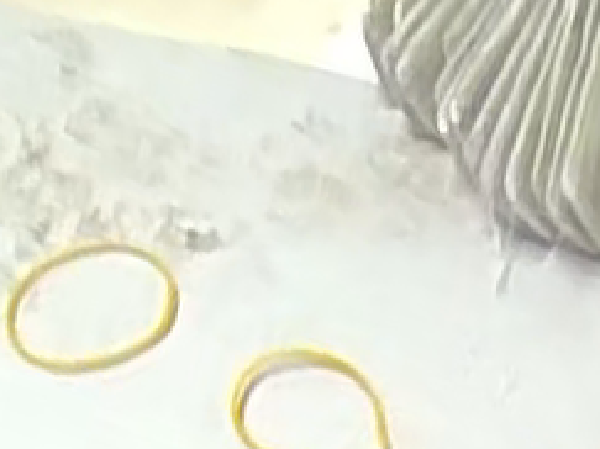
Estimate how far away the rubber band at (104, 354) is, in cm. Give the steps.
Edges: (3, 309), (179, 309)
Actual size ~ 4.8 cm
Size in pixels = 179 - 3 = 176 px
Focal length ~ 1720 px
Depth = focal length * actual size / size in pixels = 1720 * 4.8 / 176 = 46.9 cm
